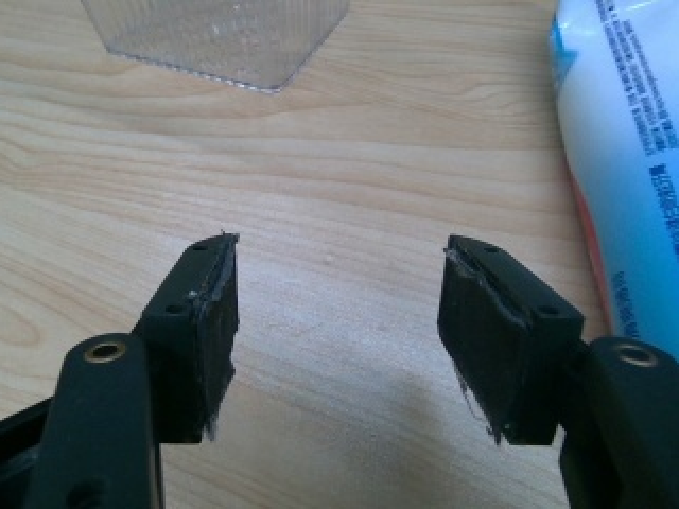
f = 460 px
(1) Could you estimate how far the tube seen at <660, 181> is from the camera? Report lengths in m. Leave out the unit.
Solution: 0.119
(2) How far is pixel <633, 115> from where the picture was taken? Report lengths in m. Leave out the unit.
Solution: 0.134
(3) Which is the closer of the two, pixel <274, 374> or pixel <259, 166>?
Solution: pixel <274, 374>
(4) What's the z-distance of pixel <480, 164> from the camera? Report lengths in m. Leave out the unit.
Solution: 0.169
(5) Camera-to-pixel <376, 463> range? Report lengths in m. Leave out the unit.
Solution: 0.114
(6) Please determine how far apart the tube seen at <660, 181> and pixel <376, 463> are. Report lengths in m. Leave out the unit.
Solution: 0.098
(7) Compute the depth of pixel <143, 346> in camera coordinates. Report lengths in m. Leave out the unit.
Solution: 0.065
